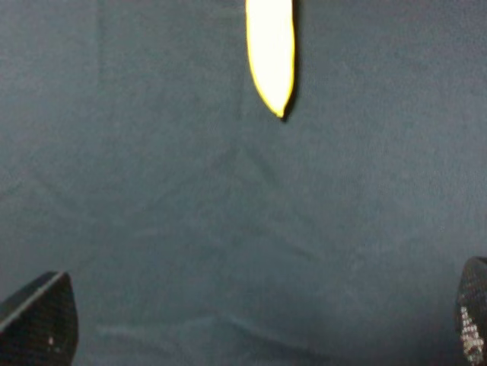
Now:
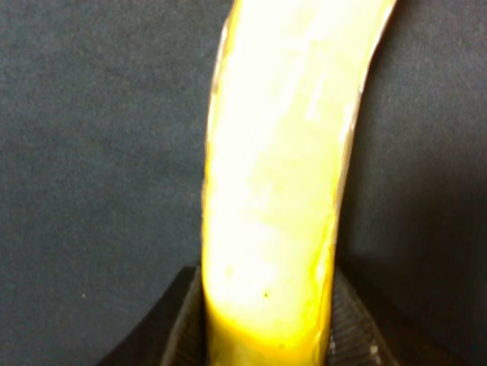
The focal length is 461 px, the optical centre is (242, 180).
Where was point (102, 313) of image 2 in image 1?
[197, 76]
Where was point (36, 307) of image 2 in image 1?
[170, 74]
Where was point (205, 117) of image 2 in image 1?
out of view
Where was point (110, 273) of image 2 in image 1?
[201, 59]
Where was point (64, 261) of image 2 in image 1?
[182, 54]
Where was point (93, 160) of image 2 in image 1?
[195, 13]
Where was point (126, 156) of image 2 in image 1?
[208, 11]
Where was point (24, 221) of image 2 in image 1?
[167, 38]
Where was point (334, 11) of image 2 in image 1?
out of view
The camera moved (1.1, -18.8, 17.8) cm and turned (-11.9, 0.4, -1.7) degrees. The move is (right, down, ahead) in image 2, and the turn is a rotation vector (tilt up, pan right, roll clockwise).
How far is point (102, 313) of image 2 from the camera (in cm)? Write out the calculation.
Match in image 1: (197, 76)
Lens distortion: small
With the camera's turn undone = (197, 76) rotated by (11.9, -0.4, 1.7) degrees = (195, -33)
Disparity in y = -33 - 313 = -346 px
Pixels from centre = -33 - 180 = -213 px
Depth = (focal length * move down - pixels from centre * move ahead) / disparity = (461 * (-18.8) - (-213) * 17.8) / (-346) = (-8666.8 - (-3791.4)) / (-346) = -4875.4 / (-346) = 14.1 cm
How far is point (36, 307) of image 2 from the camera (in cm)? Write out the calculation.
Match in image 1: (170, 74)
Lens distortion: small
With the camera's turn undone = (170, 74) rotated by (11.9, -0.4, 1.7) degrees = (166, -36)
Disparity in y = -36 - 307 = -343 px
Pixels from centre = -36 - 180 = -216 px
Depth = (focal length * move down - pixels from centre * move ahead) / disparity = (461 * (-18.8) - (-216) * 17.8) / (-343) = (-8666.8 - (-3844.8)) / (-343) = -4822 / (-343) = 14.1 cm
